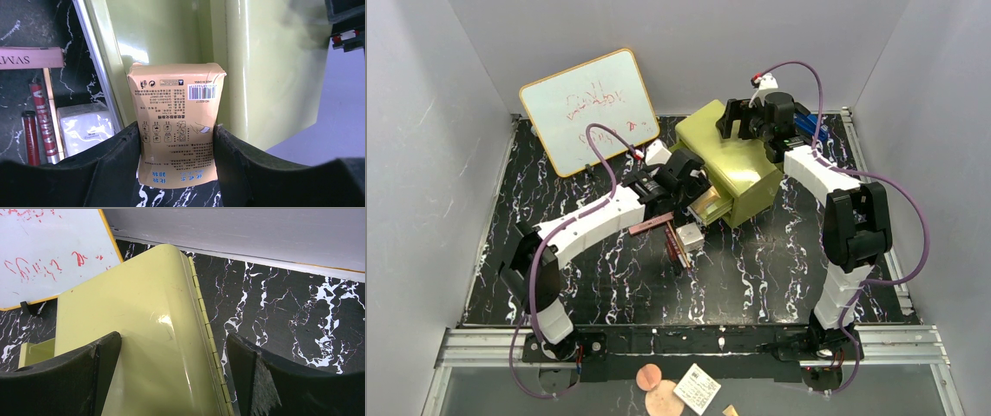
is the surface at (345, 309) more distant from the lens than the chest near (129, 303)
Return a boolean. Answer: True
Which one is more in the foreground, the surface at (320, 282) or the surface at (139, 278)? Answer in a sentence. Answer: Weighing the surface at (320, 282) against the surface at (139, 278) for camera distance, the nearer is the surface at (139, 278).
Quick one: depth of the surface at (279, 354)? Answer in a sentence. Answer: Seen from the camera, the surface at (279, 354) lies at a depth of 29.7 cm.
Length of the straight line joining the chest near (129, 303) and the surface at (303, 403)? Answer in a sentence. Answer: A string stretched from the chest near (129, 303) to the surface at (303, 403) would measure 13.7 cm.
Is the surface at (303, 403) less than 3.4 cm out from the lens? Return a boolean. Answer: False
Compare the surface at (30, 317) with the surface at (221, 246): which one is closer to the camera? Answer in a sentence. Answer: Weighing the surface at (30, 317) against the surface at (221, 246) for camera distance, the nearer is the surface at (221, 246).
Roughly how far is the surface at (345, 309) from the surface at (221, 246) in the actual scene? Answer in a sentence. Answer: Measured in 3D, the distance from the surface at (345, 309) to the surface at (221, 246) is 24.1 cm.
